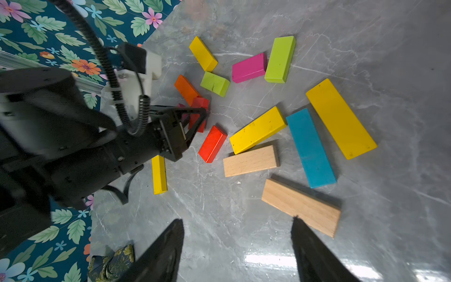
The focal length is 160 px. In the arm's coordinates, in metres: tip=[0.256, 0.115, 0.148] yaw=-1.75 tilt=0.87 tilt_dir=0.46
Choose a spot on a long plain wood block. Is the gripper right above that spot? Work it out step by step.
Long plain wood block: at (301, 207)
Where the gripper would land: (290, 200)
Gap right in the picture ≈ 0.011 m
Gap up in the picture ≈ -0.007 m
Picture right, in the arm's axes = (cos(yaw), sin(yaw)) = (cos(-1.75), sin(-1.75)) = (-0.178, -0.984)
Picture up, in the arm's axes = (-sin(yaw), cos(yaw)) = (0.984, -0.178)
Move = gap right × picture right + gap up × picture up = 0.011 × (-0.178, -0.984) + (-0.007) × (0.984, -0.178) = (-0.009, -0.010) m
Target = tip + move = (0.256, 0.115) + (-0.009, -0.010) = (0.247, 0.105) m
Length of the move = √((-0.009)² + (-0.010)²) = 0.013 m
Lined up (within 0.02 m)? 0.013 < 0.02, so yes
